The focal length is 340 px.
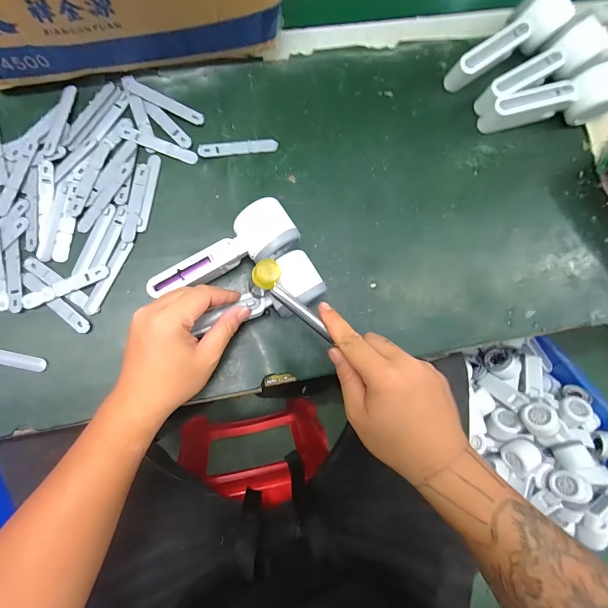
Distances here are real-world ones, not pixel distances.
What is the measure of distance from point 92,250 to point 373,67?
42.1 cm

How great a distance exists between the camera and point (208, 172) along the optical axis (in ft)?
1.341

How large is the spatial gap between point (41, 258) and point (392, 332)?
16.04 inches

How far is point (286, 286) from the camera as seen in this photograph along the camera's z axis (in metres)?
0.339

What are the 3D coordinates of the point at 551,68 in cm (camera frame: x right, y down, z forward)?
(29.8, -28.6, 46.0)

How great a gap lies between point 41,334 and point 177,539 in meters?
0.282

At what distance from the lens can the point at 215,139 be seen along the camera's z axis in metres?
0.413

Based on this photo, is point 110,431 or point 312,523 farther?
point 312,523

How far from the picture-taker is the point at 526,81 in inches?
17.87

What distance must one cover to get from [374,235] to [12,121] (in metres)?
0.448

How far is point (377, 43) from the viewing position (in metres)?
0.468

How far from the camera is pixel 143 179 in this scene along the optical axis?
1.275 feet

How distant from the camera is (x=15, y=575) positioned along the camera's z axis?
8.19 inches

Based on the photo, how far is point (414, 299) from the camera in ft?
1.394

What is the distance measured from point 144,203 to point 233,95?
177 mm

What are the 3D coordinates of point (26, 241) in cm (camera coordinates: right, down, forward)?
(-31.0, -7.0, 35.5)

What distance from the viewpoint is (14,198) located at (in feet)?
1.179

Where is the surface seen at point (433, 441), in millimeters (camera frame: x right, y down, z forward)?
(100, 108, 273)

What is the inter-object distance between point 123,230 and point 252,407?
81.7cm

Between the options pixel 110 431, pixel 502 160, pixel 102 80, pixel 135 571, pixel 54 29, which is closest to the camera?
pixel 110 431

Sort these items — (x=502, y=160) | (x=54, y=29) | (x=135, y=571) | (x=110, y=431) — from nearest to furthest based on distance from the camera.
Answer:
(x=110, y=431)
(x=54, y=29)
(x=135, y=571)
(x=502, y=160)

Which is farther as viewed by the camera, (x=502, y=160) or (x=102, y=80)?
(x=502, y=160)

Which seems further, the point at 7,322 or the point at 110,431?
the point at 7,322
